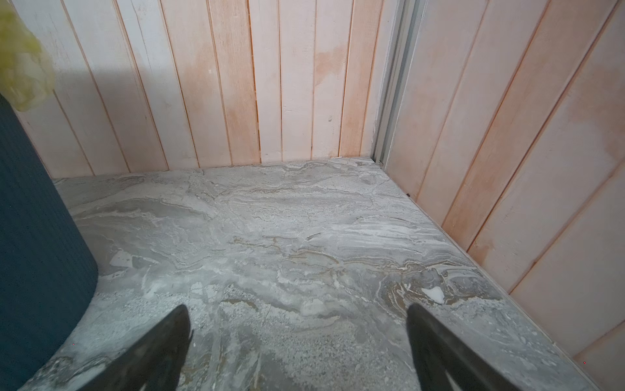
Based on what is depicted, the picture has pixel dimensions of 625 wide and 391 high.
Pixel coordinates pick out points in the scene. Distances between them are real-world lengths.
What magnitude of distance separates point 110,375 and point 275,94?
1.480 feet

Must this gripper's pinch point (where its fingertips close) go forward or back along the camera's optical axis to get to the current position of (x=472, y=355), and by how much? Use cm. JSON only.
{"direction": "back", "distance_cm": 3.0}

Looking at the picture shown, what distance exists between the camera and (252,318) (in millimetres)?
209

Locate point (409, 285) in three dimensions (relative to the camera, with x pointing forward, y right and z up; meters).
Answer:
(0.238, 0.122, -0.095)

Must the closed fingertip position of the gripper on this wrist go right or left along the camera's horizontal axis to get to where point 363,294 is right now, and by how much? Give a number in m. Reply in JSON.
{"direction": "right", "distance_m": 0.071}

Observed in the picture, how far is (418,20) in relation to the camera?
38.2 cm

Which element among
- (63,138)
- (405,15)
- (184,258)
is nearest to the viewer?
(184,258)

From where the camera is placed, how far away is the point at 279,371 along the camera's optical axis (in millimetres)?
176

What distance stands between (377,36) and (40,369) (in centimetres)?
60.3

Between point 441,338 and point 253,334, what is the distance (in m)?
0.170

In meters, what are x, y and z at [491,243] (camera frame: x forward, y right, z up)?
(0.303, 0.271, -0.067)

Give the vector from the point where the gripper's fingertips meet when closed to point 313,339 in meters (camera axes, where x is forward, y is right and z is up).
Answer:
(0.101, 0.016, -0.073)

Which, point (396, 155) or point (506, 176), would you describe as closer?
point (506, 176)

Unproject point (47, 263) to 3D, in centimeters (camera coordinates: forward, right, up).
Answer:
(17.7, -20.2, -5.5)

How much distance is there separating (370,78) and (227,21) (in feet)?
0.951

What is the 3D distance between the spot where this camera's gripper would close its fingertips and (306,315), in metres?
0.133

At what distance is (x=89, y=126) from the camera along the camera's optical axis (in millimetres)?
417

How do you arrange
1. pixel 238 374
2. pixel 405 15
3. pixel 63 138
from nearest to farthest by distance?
pixel 238 374, pixel 405 15, pixel 63 138

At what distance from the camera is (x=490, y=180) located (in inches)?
11.70

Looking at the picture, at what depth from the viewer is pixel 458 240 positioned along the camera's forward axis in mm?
354

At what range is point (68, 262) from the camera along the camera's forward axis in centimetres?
19.9

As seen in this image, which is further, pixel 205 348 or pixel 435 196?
pixel 435 196

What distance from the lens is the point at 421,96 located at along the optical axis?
40.2 centimetres

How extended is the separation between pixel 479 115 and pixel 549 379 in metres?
0.276

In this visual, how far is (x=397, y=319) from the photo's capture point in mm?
209

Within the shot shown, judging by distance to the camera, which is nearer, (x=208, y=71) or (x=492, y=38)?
(x=492, y=38)

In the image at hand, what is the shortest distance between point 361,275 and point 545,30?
1.024ft
